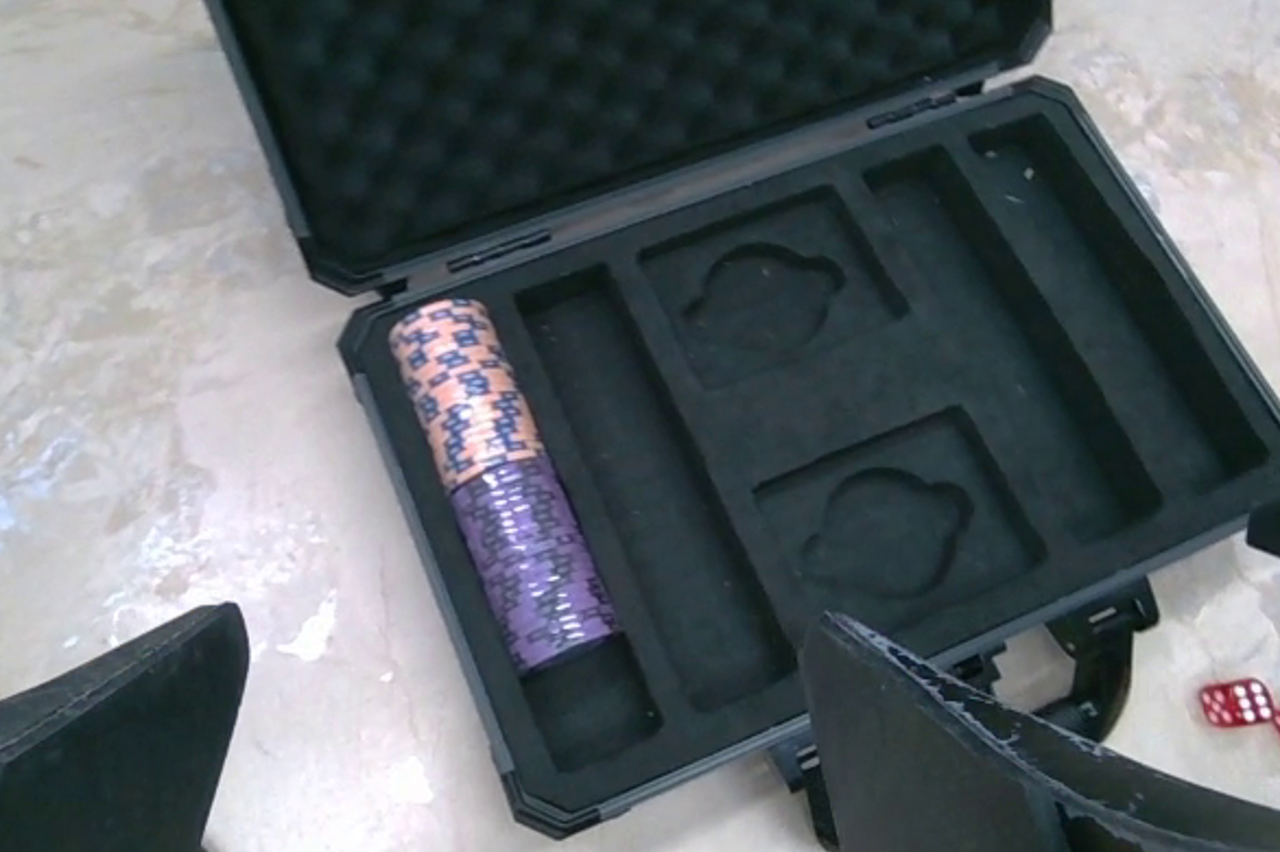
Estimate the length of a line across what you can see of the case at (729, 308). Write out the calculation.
Physical span ≈ 33.1 cm
Edges: (380, 441), (1115, 162)
Span in pixels = √((1115 − 380)² + (441 − 162)²) = 786 px
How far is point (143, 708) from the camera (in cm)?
11.3
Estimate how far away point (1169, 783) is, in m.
0.082
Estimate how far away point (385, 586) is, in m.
0.387
